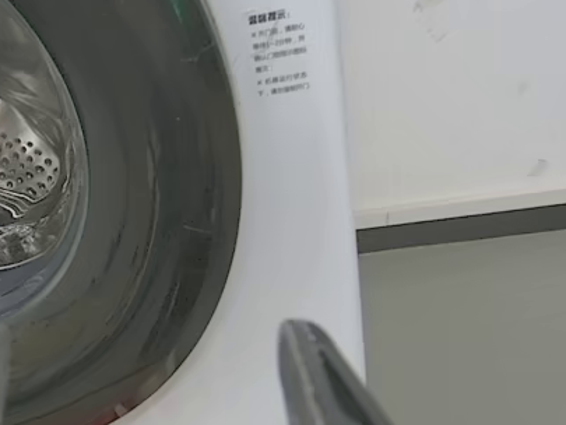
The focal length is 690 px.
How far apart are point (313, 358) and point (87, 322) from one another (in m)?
0.40

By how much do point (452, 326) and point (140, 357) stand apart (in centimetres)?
61.1

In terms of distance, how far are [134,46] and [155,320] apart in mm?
179

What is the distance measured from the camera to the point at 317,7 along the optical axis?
1.326ft

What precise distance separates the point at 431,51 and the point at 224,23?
661mm

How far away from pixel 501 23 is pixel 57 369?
2.531 ft

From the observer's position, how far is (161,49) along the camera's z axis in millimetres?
370

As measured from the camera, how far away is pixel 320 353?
10.3cm

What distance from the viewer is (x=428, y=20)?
39.35 inches

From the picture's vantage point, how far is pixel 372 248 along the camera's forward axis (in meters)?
1.16

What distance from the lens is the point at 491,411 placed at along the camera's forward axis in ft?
2.74

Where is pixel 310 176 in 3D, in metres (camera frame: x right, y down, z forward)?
(0.015, -0.021, 0.448)

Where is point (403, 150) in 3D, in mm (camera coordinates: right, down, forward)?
(166, -87, 1080)

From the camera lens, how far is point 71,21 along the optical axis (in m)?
0.38

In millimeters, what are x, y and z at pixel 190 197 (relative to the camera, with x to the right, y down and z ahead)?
(-55, -9, 411)

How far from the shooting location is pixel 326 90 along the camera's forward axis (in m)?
0.42

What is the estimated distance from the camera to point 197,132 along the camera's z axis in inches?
15.24
